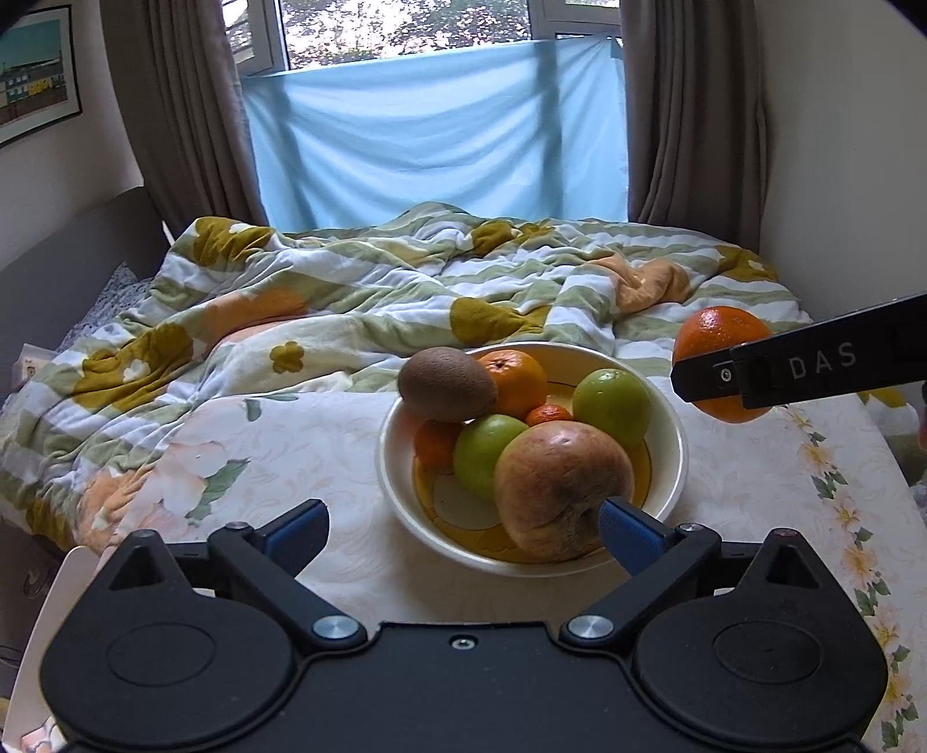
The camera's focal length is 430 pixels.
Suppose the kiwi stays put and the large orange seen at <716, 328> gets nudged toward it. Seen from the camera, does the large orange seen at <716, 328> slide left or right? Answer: Left
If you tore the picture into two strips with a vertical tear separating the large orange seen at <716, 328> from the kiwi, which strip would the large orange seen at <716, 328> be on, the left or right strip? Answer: Right
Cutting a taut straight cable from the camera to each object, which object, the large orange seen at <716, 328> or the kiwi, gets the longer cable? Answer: The kiwi
